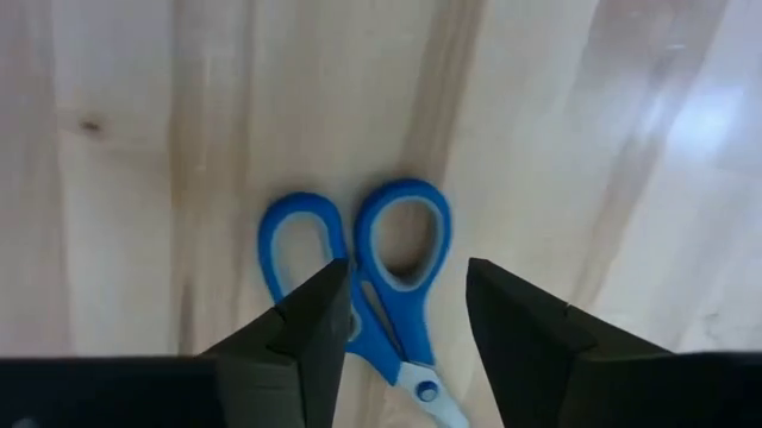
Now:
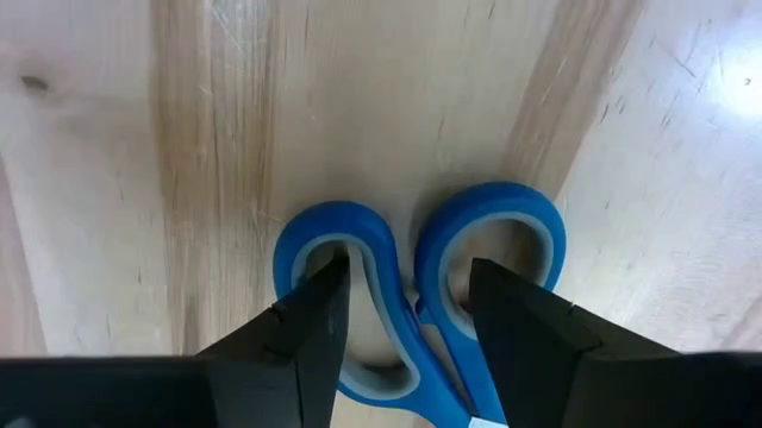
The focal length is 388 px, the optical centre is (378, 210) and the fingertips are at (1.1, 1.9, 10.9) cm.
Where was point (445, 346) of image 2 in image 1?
[378, 298]
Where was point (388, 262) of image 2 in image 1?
[337, 234]
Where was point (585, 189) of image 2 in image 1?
[459, 176]
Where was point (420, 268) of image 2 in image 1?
[361, 237]
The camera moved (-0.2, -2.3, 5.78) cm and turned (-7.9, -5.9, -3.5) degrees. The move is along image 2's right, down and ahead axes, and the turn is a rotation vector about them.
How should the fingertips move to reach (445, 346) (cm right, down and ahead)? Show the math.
Match in image 1: (378, 298)
Lens distortion: small
With the camera's turn undone = (378, 298) rotated by (7.9, 5.9, 3.5) degrees = (414, 244)
Parallax in y = 244 - 346 = -102 px
Pixels from centre = 244 - 210 = 34 px
Depth = (focal length · move down - pixels from centre · move ahead) / parallax = (388 · (-2.3) - 34 · 5.78) / (-102) = (-892.4 - 196.52) / (-102) = -1088.92 / (-102) = 10.7 cm
Right of the camera = (x - centre x) · depth / focal length = (445 - 378) · 10.7 / 388 = 1.8 cm
Down from the camera = (y - centre y) · depth / focal length = (346 - 210) · 10.7 / 388 = 3.8 cm
Offset = (right, down, depth) - fingertips = (1.8, 3.8, 10.7) - (1.1, 1.9, 10.9) = (0.7, 1.9, -0.2) cm
Would the fingertips close on that exact spot? maybe
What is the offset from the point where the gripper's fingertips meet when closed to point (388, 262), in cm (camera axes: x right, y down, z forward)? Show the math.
Match in image 1: (337, 234)
Lens distortion: small
With the camera's turn undone = (337, 234) rotated by (7.9, 5.9, 3.5) degrees = (377, 179)
Parallax in y = 179 - 262 = -83 px
Pixels from centre = 179 - 210 = -31 px
Depth = (focal length · move down - pixels from centre · move ahead) / parallax = (388 · (-2.3) - (-31) · 5.78) / (-83) = (-892.4 - (-179.18)) / (-83) = -713.22 / (-83) = 8.6 cm
Right of the camera = (x - centre x) · depth / focal length = (388 - 378) · 8.6 / 388 = 0.2 cm
Down from the camera = (y - centre y) · depth / focal length = (262 - 210) · 8.6 / 388 = 1.2 cm
Offset = (right, down, depth) - fingertips = (0.2, 1.2, 8.6) - (1.1, 1.9, 10.9) = (-0.9, -0.7, -2.3) cm
Would the fingertips close on that exact spot? maybe
